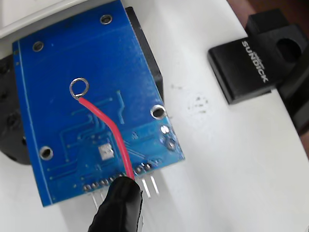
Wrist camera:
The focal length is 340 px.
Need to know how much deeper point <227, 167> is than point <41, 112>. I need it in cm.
7.0 centimeters
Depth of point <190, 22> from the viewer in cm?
30.3 centimeters
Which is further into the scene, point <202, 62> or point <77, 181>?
point <202, 62>
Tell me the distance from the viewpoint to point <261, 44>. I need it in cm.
28.2 centimeters
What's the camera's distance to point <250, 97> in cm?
27.3 centimeters
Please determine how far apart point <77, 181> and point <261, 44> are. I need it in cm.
20.0 centimeters
